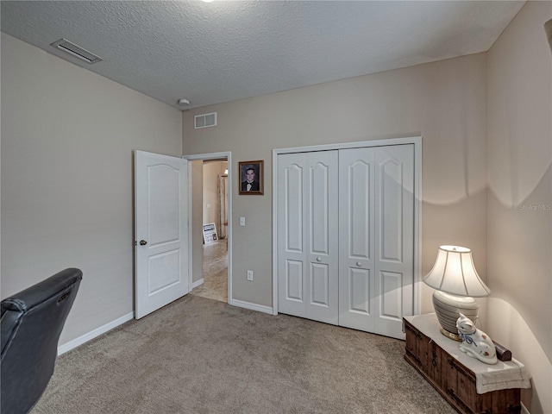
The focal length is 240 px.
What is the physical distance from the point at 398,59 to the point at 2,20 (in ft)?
10.4

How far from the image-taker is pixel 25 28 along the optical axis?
1828 mm

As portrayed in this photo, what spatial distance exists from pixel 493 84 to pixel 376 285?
2070 mm

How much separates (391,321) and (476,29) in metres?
2.63

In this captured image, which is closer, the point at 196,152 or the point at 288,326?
the point at 288,326

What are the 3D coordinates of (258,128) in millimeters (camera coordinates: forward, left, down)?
(3033, 224, -999)

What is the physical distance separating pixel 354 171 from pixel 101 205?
2720mm

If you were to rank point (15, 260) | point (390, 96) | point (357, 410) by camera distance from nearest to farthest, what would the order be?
point (357, 410) < point (15, 260) < point (390, 96)

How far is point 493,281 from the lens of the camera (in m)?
2.03

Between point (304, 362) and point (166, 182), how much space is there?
2635 millimetres

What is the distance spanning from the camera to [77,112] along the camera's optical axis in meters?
2.35

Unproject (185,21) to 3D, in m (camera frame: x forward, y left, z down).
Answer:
(1.77, 0.67, -1.37)

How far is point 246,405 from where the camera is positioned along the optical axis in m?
1.65

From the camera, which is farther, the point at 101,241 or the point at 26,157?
the point at 101,241

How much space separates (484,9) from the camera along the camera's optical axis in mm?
1659

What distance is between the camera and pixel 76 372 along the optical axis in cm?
197

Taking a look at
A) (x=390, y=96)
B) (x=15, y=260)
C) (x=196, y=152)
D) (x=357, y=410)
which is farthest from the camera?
(x=196, y=152)

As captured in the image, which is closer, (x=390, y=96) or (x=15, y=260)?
(x=15, y=260)

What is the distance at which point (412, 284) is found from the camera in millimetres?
2363

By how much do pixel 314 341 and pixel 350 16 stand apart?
9.23 feet

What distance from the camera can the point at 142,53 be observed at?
2.14 m

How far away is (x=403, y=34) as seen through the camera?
1.92 meters

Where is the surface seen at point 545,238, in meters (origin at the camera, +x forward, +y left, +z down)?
(1.41, -1.59, 0.19)
